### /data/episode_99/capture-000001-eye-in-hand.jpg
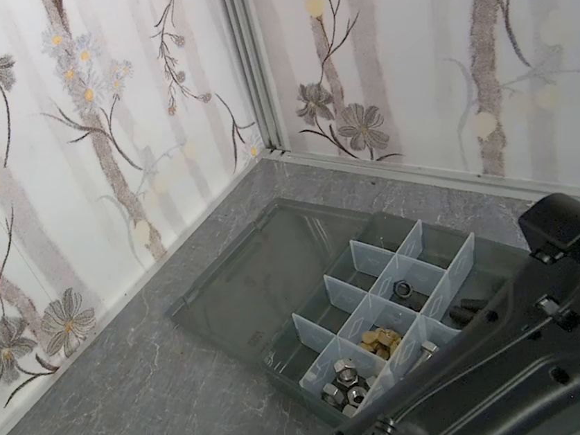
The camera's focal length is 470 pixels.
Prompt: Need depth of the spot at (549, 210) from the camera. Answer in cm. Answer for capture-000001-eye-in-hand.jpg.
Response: 30.3 cm

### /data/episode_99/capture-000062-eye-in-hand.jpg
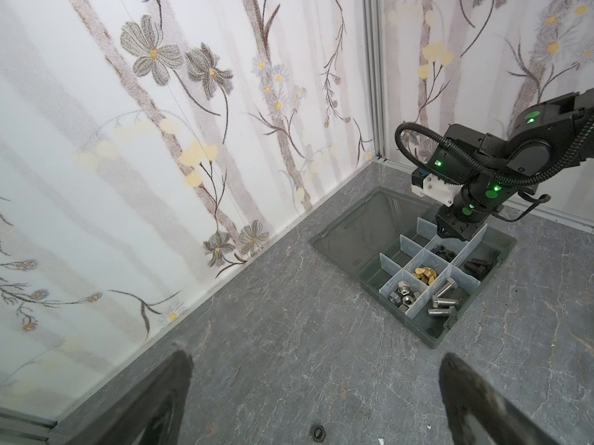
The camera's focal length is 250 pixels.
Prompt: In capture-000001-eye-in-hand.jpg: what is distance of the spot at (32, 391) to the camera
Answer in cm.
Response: 68.5 cm

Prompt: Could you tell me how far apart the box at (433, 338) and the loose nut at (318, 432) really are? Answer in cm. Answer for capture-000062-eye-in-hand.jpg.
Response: 25.0 cm

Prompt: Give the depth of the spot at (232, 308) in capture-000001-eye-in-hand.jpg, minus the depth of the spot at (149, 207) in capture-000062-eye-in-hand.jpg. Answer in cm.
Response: 15.3 cm

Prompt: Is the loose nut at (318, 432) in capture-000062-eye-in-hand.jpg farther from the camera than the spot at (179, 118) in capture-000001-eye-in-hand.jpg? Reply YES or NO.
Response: NO

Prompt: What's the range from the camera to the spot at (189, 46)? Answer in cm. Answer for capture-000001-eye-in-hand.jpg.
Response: 83.9 cm

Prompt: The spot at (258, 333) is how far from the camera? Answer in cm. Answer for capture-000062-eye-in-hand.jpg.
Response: 56.8 cm

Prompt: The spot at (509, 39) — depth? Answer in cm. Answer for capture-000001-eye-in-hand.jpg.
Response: 75.2 cm

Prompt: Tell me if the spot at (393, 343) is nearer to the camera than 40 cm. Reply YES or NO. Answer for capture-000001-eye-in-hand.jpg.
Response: NO

